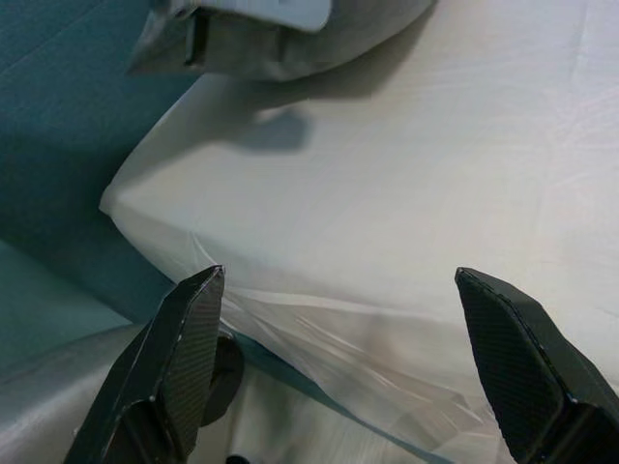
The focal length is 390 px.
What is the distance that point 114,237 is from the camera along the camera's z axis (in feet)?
1.523

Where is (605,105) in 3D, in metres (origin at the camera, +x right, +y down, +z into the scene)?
(0.190, -0.079, 0.248)

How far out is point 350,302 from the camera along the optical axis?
0.238 m

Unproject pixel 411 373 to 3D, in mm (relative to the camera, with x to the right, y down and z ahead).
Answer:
(59, 85, 225)

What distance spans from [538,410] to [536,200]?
0.585ft

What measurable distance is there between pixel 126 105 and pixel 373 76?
28.3 cm

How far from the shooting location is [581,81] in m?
0.270

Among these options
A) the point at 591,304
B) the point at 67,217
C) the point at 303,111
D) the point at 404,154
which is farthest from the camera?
the point at 67,217

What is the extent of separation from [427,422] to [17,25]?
1.546ft

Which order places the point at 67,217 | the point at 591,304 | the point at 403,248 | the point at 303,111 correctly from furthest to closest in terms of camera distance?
the point at 67,217, the point at 303,111, the point at 403,248, the point at 591,304

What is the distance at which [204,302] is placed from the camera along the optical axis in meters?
0.093

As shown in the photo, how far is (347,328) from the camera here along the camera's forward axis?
0.792 feet

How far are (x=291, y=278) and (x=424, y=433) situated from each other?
0.151m

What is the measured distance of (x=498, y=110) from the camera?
0.279m

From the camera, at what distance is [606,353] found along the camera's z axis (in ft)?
0.546

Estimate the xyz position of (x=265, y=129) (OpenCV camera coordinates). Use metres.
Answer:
(-0.042, -0.091, 0.357)

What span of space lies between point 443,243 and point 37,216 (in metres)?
0.397

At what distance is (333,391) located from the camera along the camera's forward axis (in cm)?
33.8

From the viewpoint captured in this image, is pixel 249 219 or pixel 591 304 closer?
pixel 591 304

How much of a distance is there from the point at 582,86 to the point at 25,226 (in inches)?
19.89

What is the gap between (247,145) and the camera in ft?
1.163

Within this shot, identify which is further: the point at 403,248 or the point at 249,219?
the point at 249,219

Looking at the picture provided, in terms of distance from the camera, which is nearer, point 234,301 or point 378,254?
point 378,254
